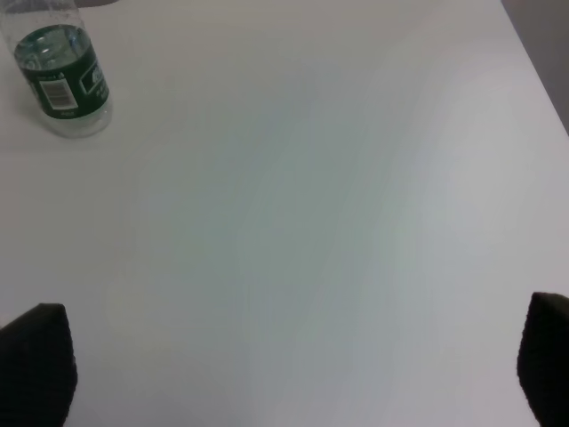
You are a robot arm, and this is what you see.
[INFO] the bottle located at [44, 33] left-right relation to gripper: left
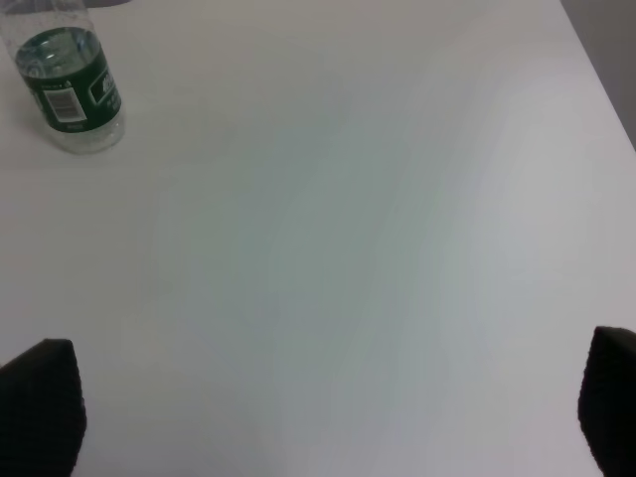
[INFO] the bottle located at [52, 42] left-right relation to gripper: left
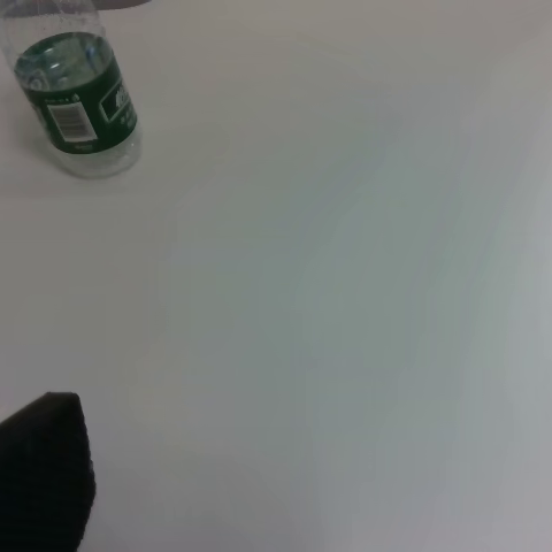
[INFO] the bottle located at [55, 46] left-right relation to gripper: left
